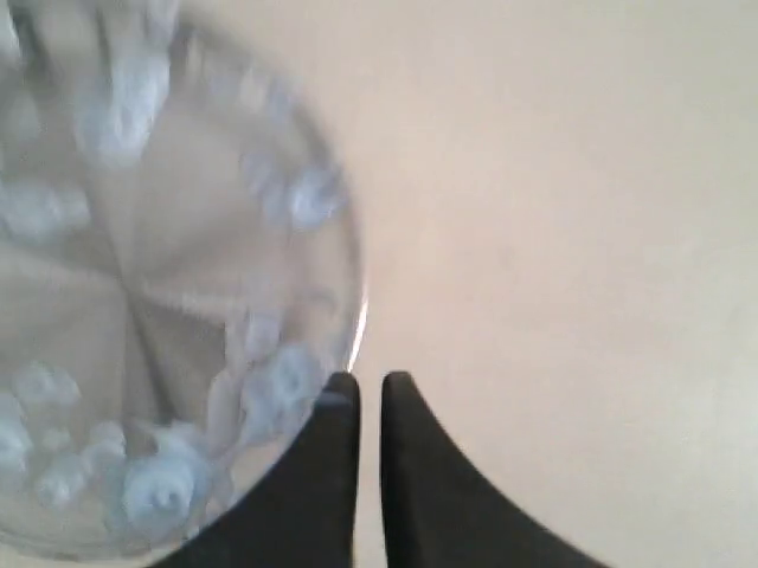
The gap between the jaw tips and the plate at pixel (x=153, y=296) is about 6.3in.
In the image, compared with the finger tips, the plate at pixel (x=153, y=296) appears higher.
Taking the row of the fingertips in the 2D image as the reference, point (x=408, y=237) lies above it.
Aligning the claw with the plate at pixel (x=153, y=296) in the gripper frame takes 3.7in to the left and 1.2in down.
